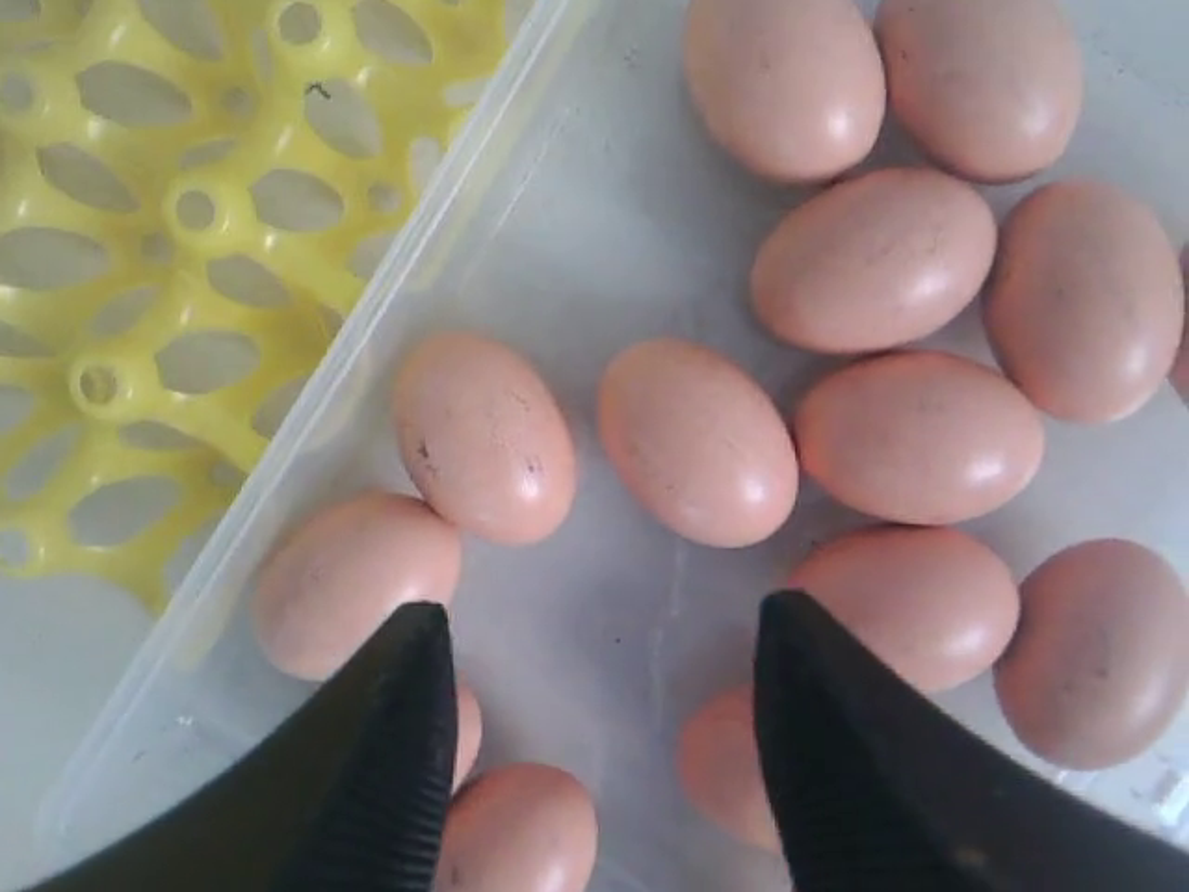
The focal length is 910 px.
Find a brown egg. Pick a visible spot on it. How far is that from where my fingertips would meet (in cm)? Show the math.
Where the fingertips would meet: at (603, 666), depth ≈ 12.0 cm
Brown egg: at (881, 259), depth ≈ 21.5 cm
Forward = object depth - fingertip depth = 21.5 - 12.0 = 9.5 cm
Right of the fingertips ≈ 6.6 cm
Down from the fingertips ≈ -6.9 cm
Total distance = √(forward² + right² + down²) = √(9.5² + 6.6² + (-6.9)²) = 13.5 cm
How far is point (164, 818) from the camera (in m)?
0.073
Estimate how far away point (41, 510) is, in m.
0.235
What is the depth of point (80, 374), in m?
0.226
